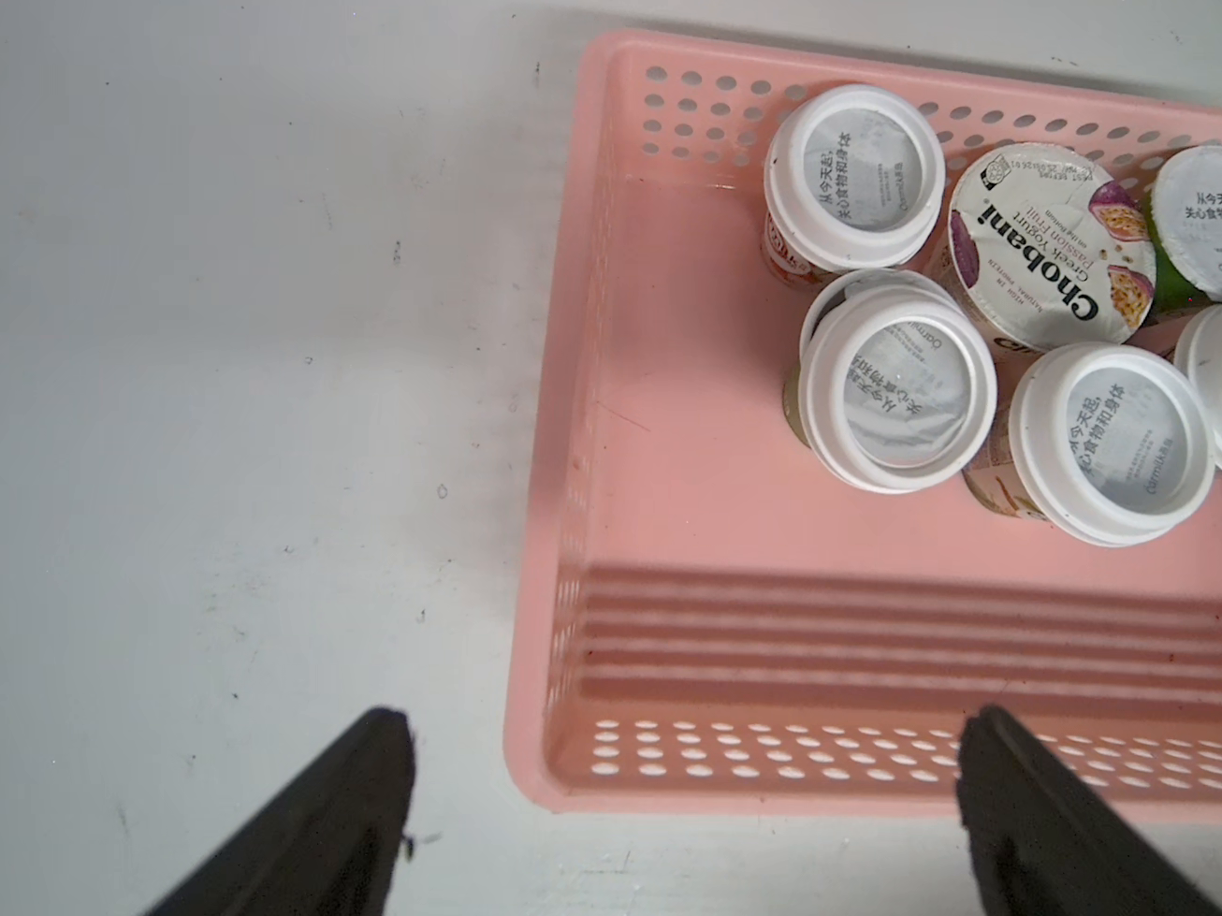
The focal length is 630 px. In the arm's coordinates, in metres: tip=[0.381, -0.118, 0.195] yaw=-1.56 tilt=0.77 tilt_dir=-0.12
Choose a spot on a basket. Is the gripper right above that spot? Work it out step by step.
Basket: pixel (569, 428)
Spot straight below the gripper: (636, 634)
Gap right in the picture ≈ -0.026 m
Gap up in the picture ≈ 0.065 m
Picture right, in the arm's axes = (cos(yaw), sin(yaw)) = (cos(-1.56), sin(-1.56)) = (0.011, -1.000)
Picture up, in the arm's axes = (-sin(yaw), cos(yaw)) = (1.000, 0.011)
Move = gap right × picture right + gap up × picture up = -0.026 × (0.011, -1.000) + 0.065 × (1.000, 0.011) = (0.065, 0.027) m
Target = tip + move = (0.381, -0.118) + (0.065, 0.027) = (0.446, -0.091) m
Length of the move = √(0.065² + 0.027²) = 0.070 m
Lined up (within 0.02 m)? 0.070 ≥ 0.02, so no
